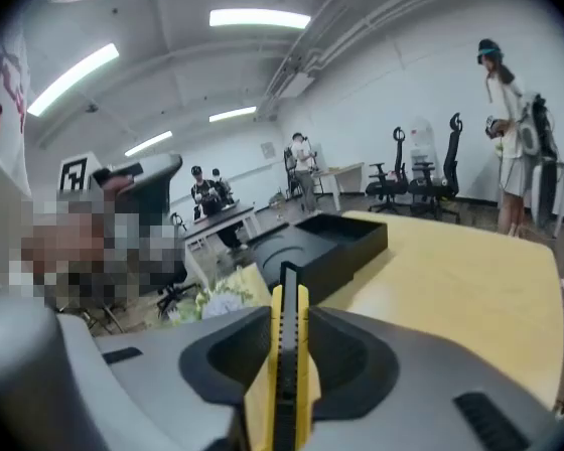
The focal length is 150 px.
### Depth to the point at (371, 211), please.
Somewhere near 2.208 m.

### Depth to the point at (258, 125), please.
Somewhere near 4.501 m.

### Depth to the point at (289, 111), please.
Somewhere near 3.900 m.

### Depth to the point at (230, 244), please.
Somewhere near 2.604 m.

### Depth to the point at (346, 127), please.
Somewhere near 2.652 m.

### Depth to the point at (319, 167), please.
Somewhere near 4.004 m.

